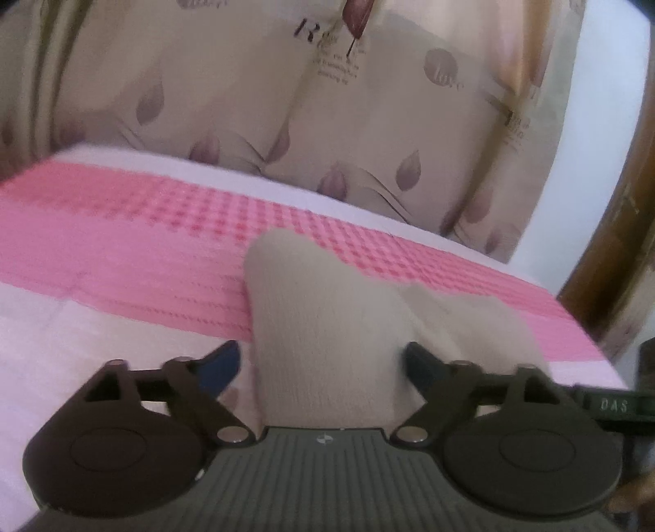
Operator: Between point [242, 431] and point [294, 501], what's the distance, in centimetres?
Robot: 2.5 cm
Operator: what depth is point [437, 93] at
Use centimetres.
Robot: 48.1 cm
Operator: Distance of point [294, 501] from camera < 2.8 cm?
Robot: No
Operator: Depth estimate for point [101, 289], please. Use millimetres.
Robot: 185 mm
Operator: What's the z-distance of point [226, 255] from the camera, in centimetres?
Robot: 28.6 cm
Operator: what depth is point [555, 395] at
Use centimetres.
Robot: 6.9 cm
